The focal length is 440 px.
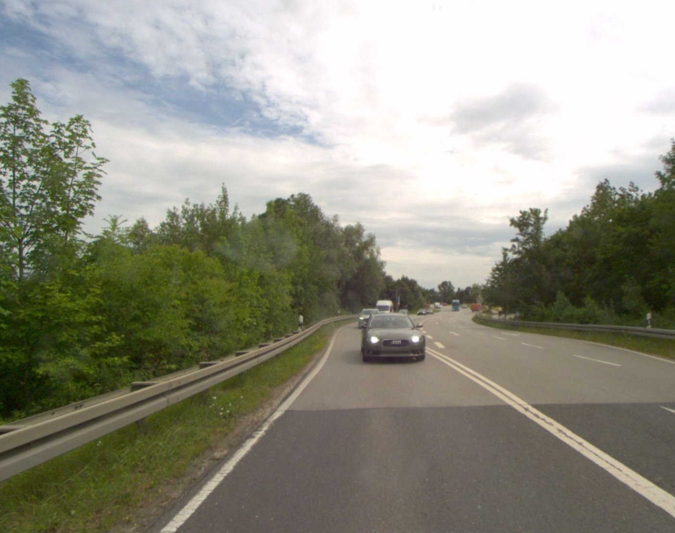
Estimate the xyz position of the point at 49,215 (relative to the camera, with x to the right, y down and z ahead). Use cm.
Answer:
(-406, -68, 685)

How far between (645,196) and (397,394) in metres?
31.2

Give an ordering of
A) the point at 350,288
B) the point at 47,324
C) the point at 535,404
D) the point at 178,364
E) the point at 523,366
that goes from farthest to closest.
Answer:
the point at 350,288 > the point at 523,366 > the point at 178,364 > the point at 535,404 > the point at 47,324

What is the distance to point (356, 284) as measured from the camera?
229 ft

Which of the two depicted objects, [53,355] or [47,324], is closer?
[47,324]

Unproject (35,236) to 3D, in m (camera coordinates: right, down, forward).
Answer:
(-4.42, -0.39, 7.09)

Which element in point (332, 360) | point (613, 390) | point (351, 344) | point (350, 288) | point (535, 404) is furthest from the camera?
point (350, 288)

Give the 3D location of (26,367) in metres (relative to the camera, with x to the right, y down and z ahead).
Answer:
(-4.23, 1.43, 6.38)

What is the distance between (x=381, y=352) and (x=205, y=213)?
14.5 m

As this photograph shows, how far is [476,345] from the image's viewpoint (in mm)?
18430

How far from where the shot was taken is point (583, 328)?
22.5 m

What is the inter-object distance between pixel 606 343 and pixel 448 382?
12982 mm

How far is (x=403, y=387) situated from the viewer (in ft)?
29.5

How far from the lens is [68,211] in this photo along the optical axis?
6762 millimetres

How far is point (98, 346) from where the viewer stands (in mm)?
7720

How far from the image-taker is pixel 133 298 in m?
7.04

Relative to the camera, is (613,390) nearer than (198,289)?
Yes

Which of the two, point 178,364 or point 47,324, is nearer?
point 47,324

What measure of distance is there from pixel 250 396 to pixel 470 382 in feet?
15.2

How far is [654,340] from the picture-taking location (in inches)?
603

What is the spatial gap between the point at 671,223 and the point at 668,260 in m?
8.38

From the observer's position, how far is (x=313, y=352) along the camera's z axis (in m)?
15.5

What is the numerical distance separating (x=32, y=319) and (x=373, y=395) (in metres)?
5.58
